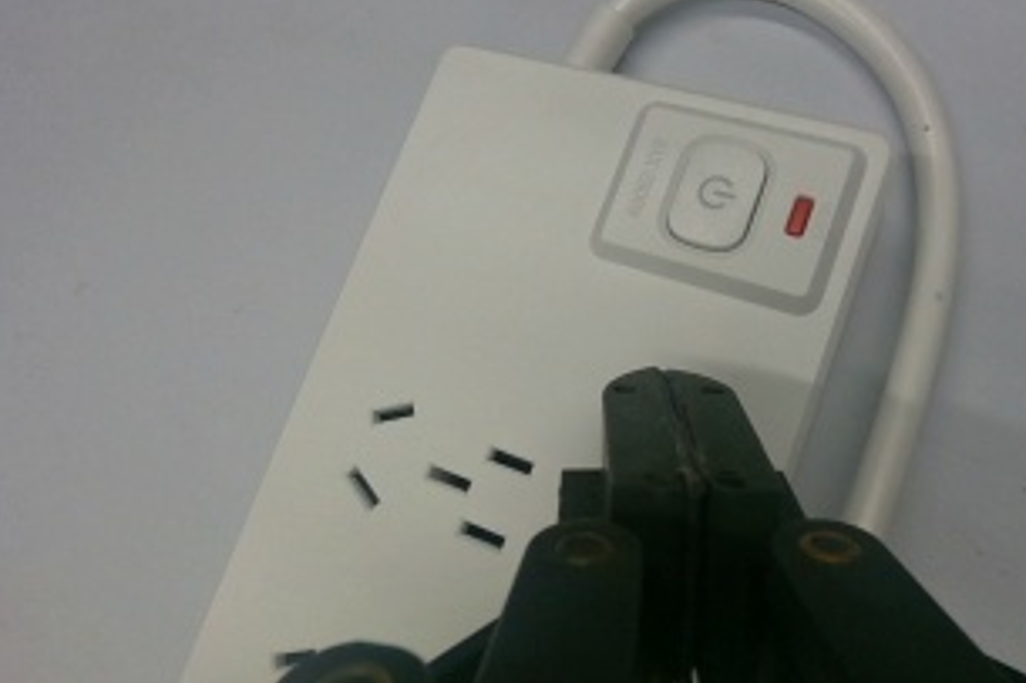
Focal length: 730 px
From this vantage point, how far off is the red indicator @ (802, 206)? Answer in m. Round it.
~0.11 m.
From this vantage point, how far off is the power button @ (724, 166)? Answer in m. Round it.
~0.12 m.
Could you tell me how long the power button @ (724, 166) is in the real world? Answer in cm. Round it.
~2 cm.
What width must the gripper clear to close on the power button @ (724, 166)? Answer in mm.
~13 mm.
